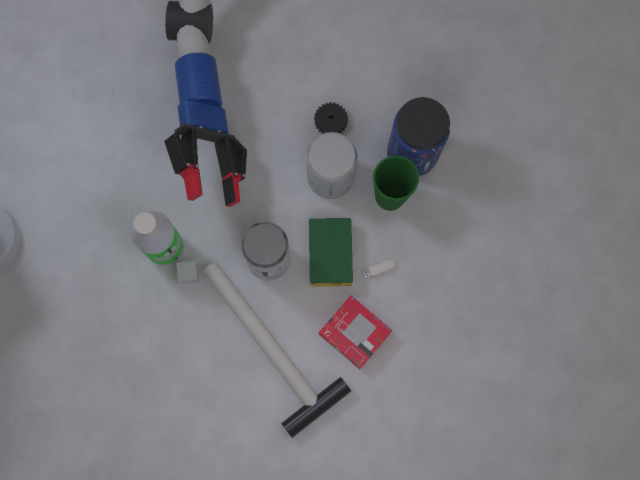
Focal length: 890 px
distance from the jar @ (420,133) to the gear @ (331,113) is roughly 0.19 m
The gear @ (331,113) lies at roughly 1.40 m from the camera.
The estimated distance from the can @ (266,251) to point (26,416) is 0.44 m.
